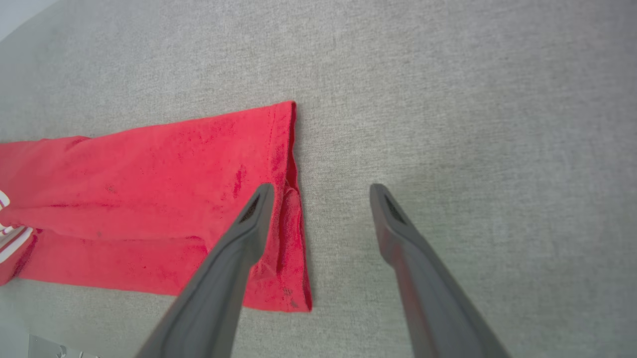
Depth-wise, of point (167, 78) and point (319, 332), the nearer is point (319, 332).
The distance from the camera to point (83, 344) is 22.0cm.
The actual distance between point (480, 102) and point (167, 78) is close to 24.2cm.
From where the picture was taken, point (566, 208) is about 12.3cm away.
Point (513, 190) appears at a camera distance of 13.0cm.
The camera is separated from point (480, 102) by 13.9cm.
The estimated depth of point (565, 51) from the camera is 13.1cm.
